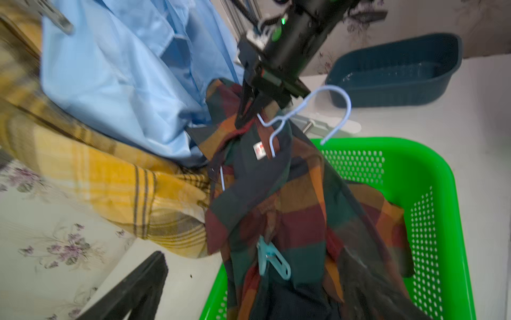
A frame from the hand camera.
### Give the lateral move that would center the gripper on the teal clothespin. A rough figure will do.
To line the gripper up with the teal clothespin, it needs to move 19 mm to the right.

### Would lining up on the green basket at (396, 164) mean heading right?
yes

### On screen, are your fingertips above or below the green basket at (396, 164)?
The fingertips appear below the green basket at (396, 164) in the camera image.

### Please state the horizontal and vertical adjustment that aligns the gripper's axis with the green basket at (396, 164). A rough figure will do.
To line the gripper up with the green basket at (396, 164) in its own frame, it should move 219 mm to the right and 44 mm down.

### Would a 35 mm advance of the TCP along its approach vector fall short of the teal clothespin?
yes

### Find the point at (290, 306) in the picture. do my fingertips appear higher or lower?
In the picture, the fingertips appear higher than the point at (290, 306).

